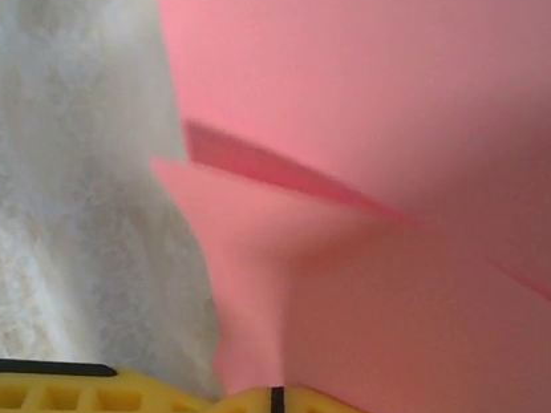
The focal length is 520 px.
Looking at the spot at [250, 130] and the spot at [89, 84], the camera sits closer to the spot at [250, 130].
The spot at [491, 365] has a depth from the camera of 6.2 centimeters.
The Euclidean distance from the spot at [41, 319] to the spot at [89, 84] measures 12.8 centimeters.
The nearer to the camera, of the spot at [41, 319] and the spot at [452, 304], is the spot at [452, 304].
